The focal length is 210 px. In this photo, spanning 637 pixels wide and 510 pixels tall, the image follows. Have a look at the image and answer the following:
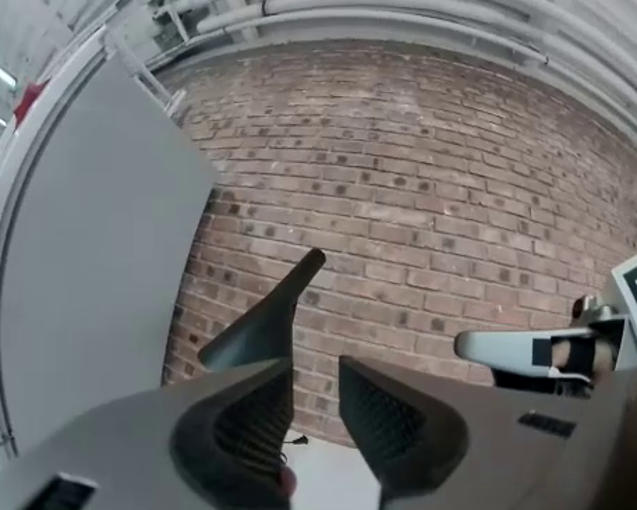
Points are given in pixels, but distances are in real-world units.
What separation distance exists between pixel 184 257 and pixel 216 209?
21.3cm

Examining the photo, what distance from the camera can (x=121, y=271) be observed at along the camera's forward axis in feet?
1.277

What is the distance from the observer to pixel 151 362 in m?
0.490

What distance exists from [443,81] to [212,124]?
3.531 feet

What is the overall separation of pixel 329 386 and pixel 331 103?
1002 mm

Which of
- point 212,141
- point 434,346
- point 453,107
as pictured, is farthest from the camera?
point 212,141

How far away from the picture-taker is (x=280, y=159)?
2.347 ft

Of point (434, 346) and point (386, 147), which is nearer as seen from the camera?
point (434, 346)

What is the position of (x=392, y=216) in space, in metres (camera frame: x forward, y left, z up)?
(0.607, -0.221, 0.115)

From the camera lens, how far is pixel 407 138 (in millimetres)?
660

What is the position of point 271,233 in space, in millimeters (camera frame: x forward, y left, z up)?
(653, 150, 69)

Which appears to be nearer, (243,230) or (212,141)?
(243,230)

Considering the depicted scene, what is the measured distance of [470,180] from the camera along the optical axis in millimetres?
592

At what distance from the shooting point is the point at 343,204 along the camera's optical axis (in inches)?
25.16

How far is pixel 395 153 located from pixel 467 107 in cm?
44.0

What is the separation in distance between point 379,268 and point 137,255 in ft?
2.113

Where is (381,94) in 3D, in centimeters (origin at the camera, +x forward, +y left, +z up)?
(72.7, -26.0, 66.2)

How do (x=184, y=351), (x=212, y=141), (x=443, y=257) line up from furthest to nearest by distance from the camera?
(x=212, y=141) > (x=184, y=351) > (x=443, y=257)

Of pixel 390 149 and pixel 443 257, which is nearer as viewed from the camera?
pixel 443 257

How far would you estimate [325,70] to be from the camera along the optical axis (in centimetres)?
81.2

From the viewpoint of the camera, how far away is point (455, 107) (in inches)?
26.19

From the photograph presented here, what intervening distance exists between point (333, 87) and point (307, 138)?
32.1 cm

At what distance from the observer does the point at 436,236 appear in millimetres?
572
